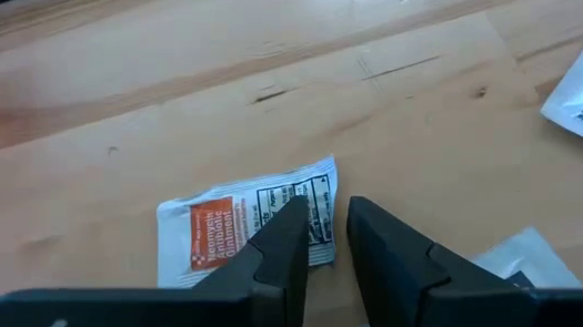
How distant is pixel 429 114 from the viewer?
0.368 ft

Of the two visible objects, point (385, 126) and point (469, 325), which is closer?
point (469, 325)

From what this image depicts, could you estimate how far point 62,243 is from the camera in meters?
0.119

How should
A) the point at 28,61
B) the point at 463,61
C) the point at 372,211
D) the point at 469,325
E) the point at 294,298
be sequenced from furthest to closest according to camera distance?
the point at 28,61 → the point at 463,61 → the point at 372,211 → the point at 294,298 → the point at 469,325

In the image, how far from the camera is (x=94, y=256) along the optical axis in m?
0.115

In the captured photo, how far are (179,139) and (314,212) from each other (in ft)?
0.180

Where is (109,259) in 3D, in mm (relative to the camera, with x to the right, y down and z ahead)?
(-57, 30, 114)

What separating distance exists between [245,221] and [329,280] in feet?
0.100

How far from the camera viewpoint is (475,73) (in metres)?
0.115

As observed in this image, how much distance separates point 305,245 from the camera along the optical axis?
8.6cm

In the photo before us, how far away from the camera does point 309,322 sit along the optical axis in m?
0.096

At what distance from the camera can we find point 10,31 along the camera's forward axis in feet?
0.554

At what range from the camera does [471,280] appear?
0.197 feet

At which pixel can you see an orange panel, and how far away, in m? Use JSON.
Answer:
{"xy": [213, 233], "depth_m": 0.110}

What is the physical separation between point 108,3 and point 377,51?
0.410ft

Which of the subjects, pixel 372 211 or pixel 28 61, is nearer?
pixel 372 211

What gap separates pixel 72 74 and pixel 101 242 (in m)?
0.076

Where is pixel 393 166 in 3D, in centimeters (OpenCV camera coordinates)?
(3.1, 0.1, 10.8)
